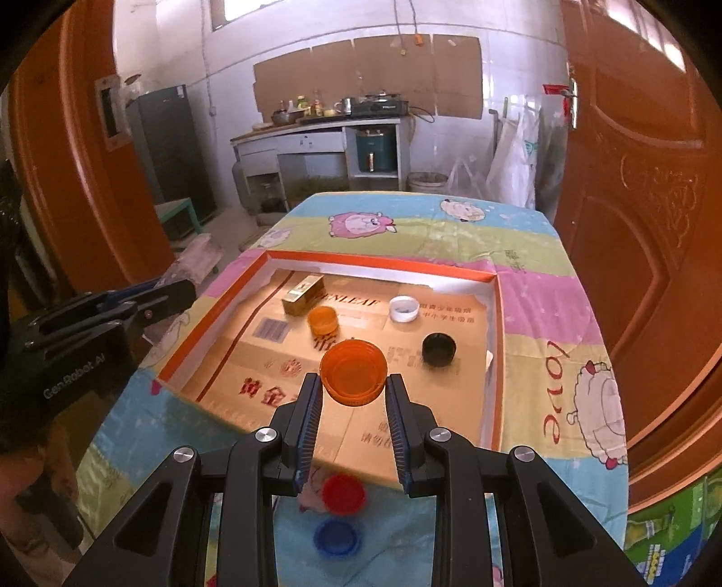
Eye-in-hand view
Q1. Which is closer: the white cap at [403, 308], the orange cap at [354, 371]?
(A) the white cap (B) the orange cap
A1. (B) the orange cap

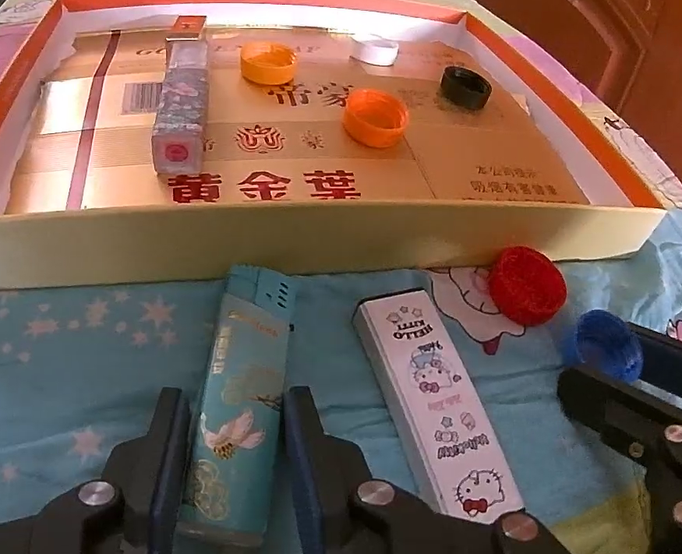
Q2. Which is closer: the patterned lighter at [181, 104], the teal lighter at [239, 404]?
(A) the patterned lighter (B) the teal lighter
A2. (B) the teal lighter

